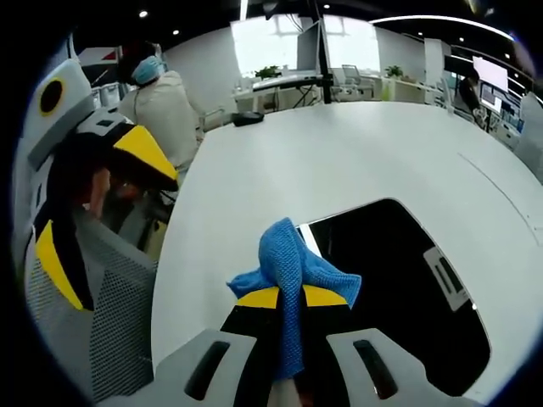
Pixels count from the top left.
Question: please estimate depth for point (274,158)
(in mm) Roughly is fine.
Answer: 295mm.

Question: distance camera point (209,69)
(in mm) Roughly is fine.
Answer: 2676mm.

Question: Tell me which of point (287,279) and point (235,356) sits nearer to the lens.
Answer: Point (235,356).

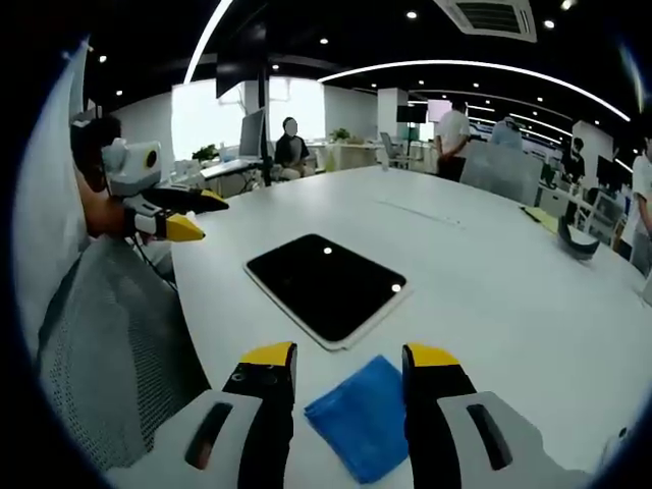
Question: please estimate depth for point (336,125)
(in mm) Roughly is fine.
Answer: 5241mm.

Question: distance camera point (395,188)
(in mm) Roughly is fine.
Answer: 790mm.

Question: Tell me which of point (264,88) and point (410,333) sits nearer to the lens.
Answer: Point (410,333).

